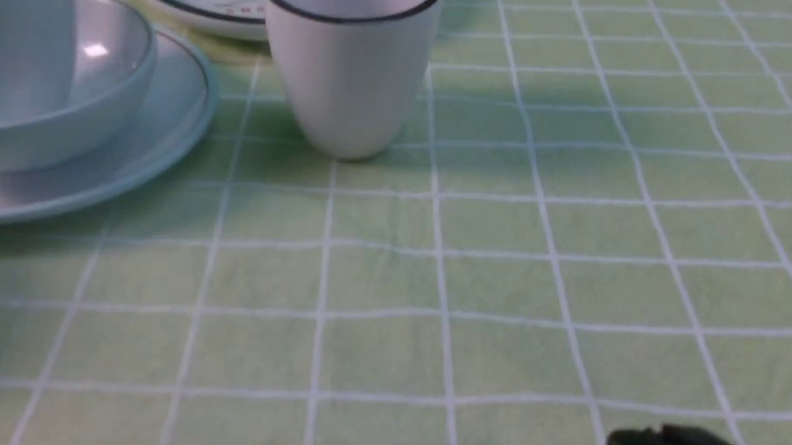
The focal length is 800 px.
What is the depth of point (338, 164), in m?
0.38
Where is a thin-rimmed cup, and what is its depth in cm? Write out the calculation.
Position in the image: (352, 1)
Edges: (272, 55), (429, 55)
Span in the image = 429 - 272 = 157 px
Real span ≈ 6.8 cm
Depth = focal length * real span / span in the image = 800 * 6.8 / 157 = 34.6 cm
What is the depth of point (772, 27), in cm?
49.0
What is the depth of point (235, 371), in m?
0.29
